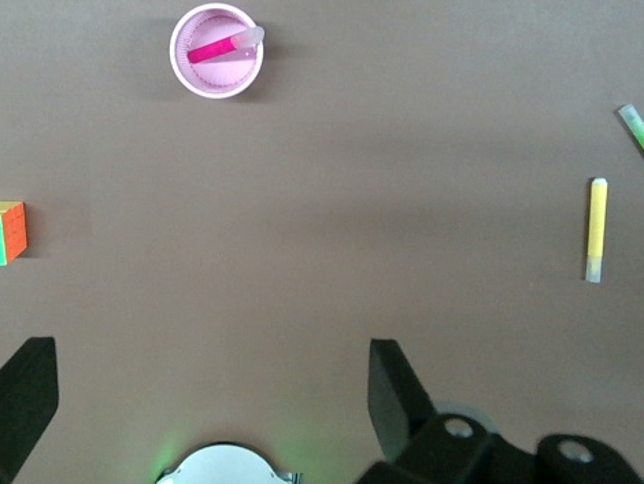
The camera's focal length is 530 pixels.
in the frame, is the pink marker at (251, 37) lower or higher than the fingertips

In the frame, the pink marker at (251, 37) appears higher than the fingertips.

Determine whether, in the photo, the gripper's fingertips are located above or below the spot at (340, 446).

The gripper's fingertips appear above the spot at (340, 446) in the photo.

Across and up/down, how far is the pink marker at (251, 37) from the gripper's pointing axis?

It's 1.3 centimeters right and 15.7 centimeters up.

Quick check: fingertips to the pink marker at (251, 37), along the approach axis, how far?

The pink marker at (251, 37) is 35.2 centimeters ahead.

